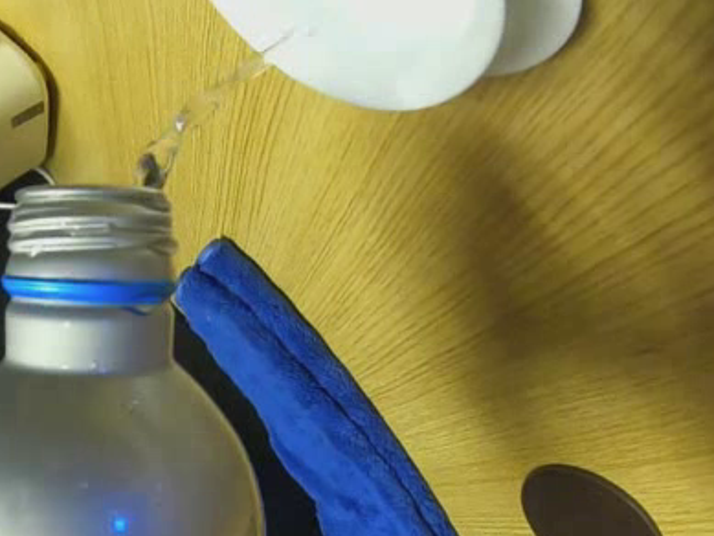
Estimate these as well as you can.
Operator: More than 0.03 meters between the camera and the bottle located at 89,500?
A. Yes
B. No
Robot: A. Yes
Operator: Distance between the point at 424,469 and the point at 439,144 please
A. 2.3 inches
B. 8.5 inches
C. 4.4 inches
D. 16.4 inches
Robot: B. 8.5 inches
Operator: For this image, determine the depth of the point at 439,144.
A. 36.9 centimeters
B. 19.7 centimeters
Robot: B. 19.7 centimeters
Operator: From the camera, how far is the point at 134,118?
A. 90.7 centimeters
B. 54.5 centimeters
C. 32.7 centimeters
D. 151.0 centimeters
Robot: C. 32.7 centimeters
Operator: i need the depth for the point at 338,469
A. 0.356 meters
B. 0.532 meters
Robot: A. 0.356 meters
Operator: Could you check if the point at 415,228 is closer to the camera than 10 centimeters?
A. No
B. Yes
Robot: A. No
